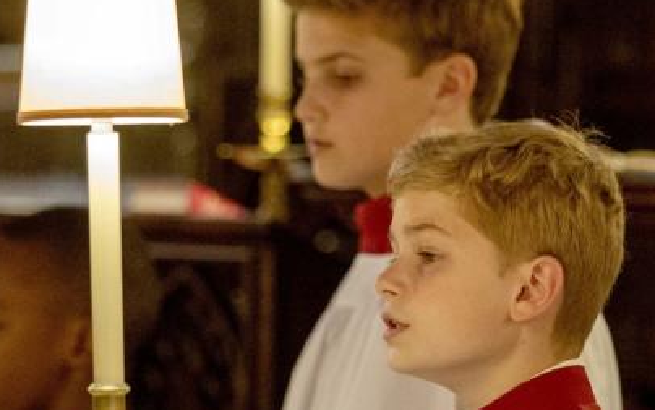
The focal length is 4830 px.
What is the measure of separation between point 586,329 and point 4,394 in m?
2.04

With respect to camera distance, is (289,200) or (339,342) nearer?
(339,342)

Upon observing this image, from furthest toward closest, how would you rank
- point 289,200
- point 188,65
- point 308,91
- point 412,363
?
point 188,65, point 289,200, point 308,91, point 412,363

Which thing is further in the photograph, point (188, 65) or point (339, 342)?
point (188, 65)

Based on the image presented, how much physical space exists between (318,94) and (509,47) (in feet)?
1.38

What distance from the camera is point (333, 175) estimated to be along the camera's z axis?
7.94m

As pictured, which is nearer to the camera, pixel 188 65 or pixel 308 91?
pixel 308 91

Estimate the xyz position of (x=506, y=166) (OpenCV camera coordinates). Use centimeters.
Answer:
(23, -5, 631)

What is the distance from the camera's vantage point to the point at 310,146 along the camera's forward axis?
7958mm

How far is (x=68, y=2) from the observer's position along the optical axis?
6.36 m

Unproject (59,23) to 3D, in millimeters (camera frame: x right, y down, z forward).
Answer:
(-353, -239, 6357)

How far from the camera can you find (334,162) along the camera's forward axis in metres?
7.89

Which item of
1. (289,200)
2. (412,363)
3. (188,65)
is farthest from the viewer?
(188,65)

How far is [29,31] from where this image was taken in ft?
21.0

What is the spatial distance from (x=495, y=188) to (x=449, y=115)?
1.65 meters

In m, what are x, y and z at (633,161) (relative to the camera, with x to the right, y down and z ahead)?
(0.63, -0.09, 9.90)

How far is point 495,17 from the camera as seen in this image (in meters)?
8.05

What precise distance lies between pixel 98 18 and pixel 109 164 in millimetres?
194

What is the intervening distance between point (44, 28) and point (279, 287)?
469 cm

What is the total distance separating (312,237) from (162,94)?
4.70m

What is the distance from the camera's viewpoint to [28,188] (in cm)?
1839

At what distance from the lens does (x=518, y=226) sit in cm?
631

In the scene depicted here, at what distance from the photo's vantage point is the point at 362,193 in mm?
10264
